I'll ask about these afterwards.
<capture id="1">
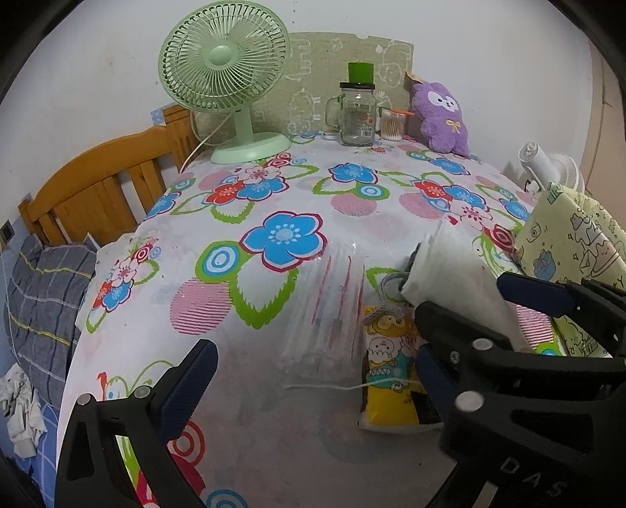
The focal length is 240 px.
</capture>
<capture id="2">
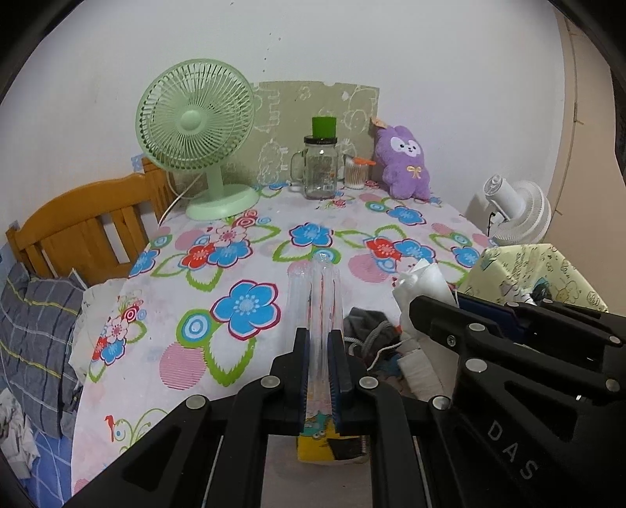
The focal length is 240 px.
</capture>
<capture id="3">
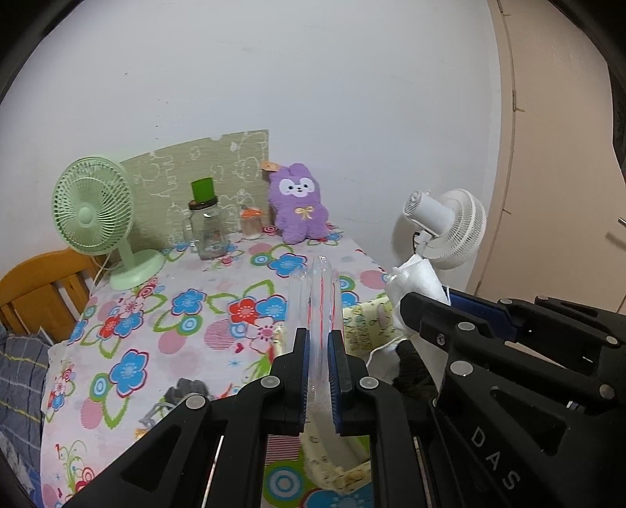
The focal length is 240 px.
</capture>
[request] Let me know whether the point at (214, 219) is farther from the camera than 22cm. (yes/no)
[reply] Yes
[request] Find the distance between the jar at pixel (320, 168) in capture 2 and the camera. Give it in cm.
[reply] Approximately 47.7cm
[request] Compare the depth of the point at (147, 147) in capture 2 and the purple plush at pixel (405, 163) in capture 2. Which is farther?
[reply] The purple plush at pixel (405, 163) in capture 2
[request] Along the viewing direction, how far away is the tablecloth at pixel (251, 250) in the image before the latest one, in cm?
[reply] Approximately 36.6cm
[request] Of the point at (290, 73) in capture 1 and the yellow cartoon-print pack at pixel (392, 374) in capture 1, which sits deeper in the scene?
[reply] The point at (290, 73) in capture 1
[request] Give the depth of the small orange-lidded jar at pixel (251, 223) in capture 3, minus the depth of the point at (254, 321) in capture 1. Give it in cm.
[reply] 40.8cm
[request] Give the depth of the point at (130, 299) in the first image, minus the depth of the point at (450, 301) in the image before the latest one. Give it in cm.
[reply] 6.5cm
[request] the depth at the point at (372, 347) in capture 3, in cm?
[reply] Approximately 28.0cm
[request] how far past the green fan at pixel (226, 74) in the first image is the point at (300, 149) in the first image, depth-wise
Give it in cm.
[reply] Approximately 18.0cm
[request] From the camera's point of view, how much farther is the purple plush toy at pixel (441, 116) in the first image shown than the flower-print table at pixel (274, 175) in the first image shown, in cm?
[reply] Approximately 7.0cm
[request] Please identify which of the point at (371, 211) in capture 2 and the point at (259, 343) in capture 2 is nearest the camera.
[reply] The point at (259, 343) in capture 2
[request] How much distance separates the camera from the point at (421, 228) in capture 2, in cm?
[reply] Approximately 43.2cm
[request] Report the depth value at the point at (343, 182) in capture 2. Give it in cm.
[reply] Approximately 62.7cm
